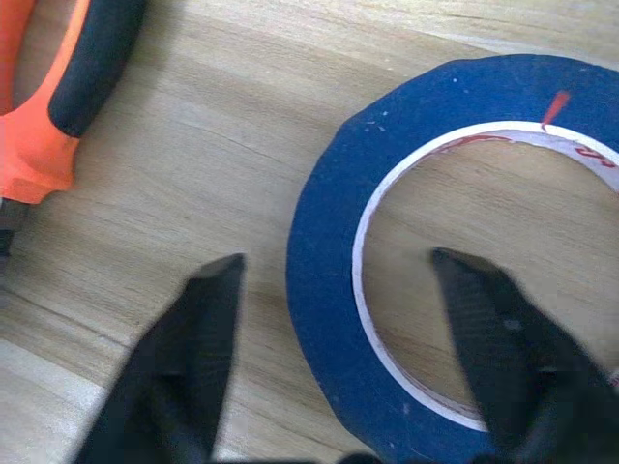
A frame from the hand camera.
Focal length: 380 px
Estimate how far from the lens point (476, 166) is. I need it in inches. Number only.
4.4

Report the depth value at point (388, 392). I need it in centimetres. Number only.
9.7

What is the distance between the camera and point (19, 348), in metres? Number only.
0.131

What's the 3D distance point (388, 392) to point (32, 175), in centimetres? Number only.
12.8

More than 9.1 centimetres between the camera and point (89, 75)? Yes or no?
yes

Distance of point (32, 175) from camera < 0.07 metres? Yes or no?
no

